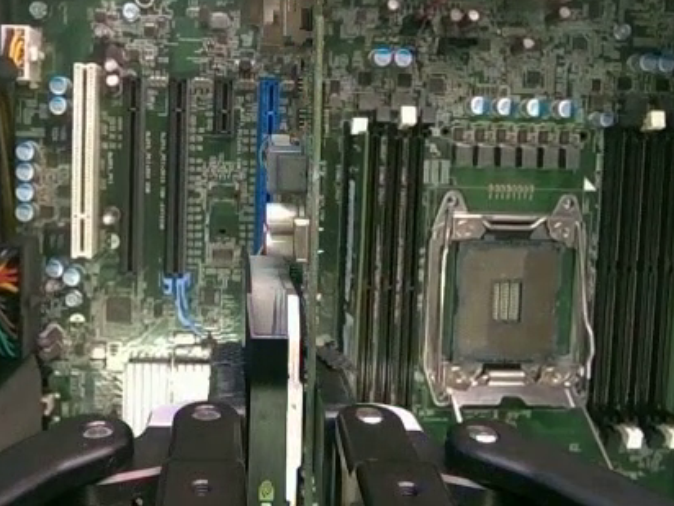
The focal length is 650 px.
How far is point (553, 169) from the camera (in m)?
0.302
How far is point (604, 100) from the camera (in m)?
0.302
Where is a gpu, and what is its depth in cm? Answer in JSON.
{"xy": [275, 336], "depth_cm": 12.8}
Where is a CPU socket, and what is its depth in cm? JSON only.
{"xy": [509, 295], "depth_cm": 30.4}
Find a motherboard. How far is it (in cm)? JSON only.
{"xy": [215, 90], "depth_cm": 29.5}
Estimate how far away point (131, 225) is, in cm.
29.4
